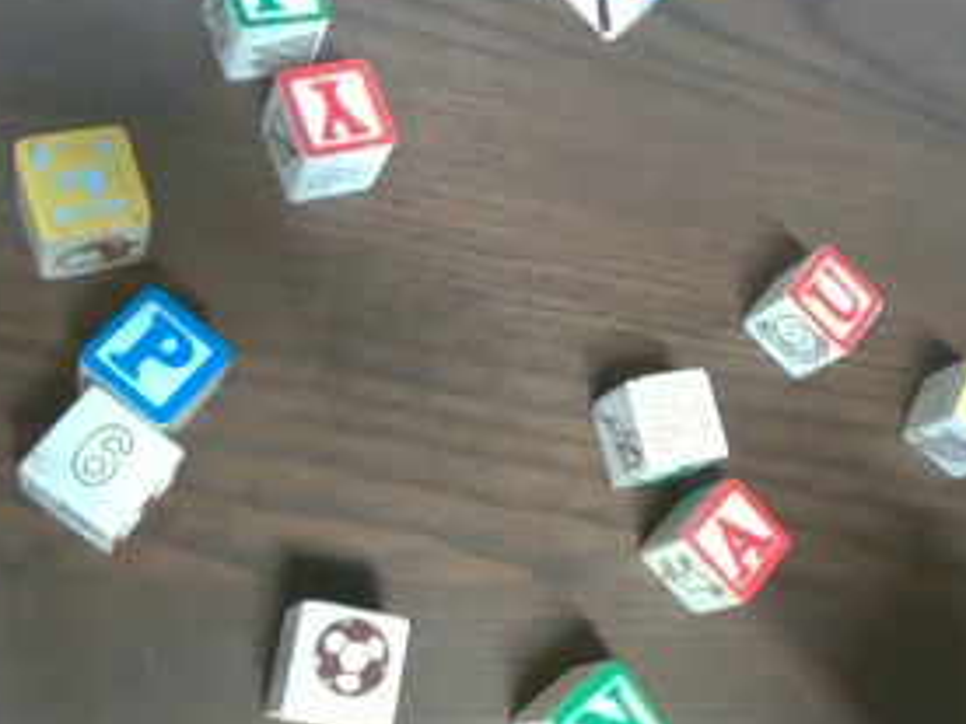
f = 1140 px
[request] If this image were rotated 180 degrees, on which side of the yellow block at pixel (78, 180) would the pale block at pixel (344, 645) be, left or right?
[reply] left
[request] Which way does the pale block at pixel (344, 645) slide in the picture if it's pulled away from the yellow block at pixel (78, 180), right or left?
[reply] right
